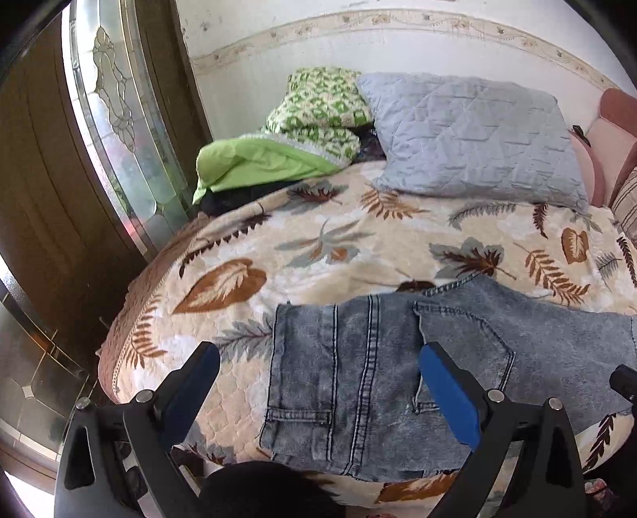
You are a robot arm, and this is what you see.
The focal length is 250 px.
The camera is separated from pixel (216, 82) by 877 millimetres.
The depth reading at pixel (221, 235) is 490 millimetres.
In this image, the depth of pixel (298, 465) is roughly 169 millimetres.
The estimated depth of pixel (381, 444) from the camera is 161 millimetres.
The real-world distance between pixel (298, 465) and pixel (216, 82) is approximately 1335 millimetres.
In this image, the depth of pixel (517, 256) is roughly 344 millimetres.
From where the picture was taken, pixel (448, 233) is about 415 millimetres away.
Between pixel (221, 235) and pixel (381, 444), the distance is 466 millimetres.
